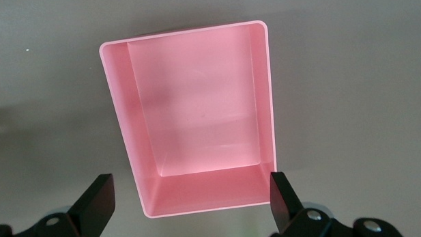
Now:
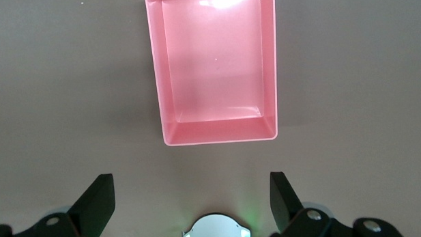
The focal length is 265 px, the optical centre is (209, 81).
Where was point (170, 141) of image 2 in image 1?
[152, 212]
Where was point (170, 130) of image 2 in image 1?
[150, 193]
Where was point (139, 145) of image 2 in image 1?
[118, 203]
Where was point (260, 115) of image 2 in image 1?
[256, 162]
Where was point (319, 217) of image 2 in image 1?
on the gripper
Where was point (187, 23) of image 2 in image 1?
[162, 66]
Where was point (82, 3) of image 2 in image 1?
[27, 49]
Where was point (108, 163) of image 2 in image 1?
hidden
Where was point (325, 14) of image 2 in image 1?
[328, 45]
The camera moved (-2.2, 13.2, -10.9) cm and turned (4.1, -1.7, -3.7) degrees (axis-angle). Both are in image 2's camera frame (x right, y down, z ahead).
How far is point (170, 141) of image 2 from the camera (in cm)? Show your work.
Same point in image 1: (152, 212)
Lens distortion: small
Without the rotation = (152, 212) rotated by (-4.1, 1.7, 3.7) degrees = (149, 232)
Disparity in y = 232 - 141 = 91 px
Pixels from centre = 232 - 81 = 151 px
Depth = (focal length * move down - pixels from centre * move ahead) / disparity = (265 * 13.2 - 151 * (-10.9)) / 91 = (3498 - (-1645.9)) / 91 = 5143.9 / 91 = 56.5 cm
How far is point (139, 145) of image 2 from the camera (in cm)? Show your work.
Same point in image 1: (118, 203)
Lens distortion: small
Without the rotation = (118, 203) rotated by (-4.1, 1.7, 3.7) degrees = (115, 219)
Disparity in y = 219 - 145 = 74 px
Pixels from centre = 219 - 81 = 138 px
Depth = (focal length * move down - pixels from centre * move ahead) / disparity = (265 * 13.2 - 138 * (-10.9)) / 74 = (3498 - (-1504.2)) / 74 = 5002.2 / 74 = 67.6 cm
